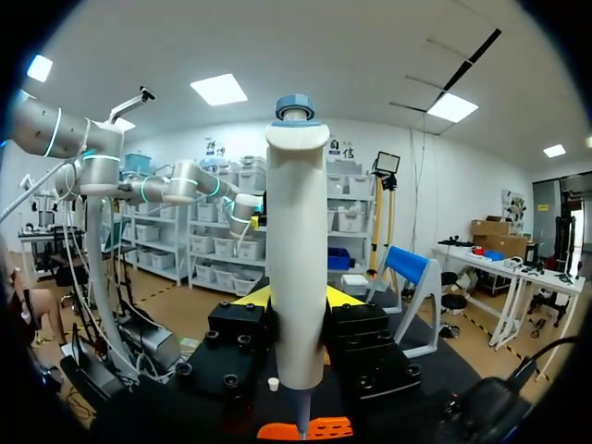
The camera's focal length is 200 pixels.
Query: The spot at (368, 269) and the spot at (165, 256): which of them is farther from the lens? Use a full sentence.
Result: Comparing the spot at (165, 256) and the spot at (368, 269), the more distant object is the spot at (165, 256).
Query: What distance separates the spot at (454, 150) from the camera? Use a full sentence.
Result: From the lens, the spot at (454, 150) is about 2.52 meters away.
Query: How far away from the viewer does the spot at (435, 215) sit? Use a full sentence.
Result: Looking through the camera, the spot at (435, 215) is about 2.56 meters away.
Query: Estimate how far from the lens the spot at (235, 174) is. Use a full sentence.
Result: The spot at (235, 174) appears at a camera distance of 2.31 meters.
